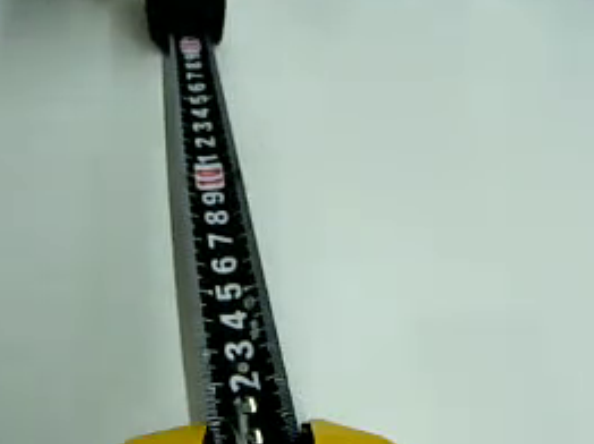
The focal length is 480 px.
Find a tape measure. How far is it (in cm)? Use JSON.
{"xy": [230, 329], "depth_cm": 13.8}
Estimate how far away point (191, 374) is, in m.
0.140
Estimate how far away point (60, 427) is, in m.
0.126
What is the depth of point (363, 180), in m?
0.197
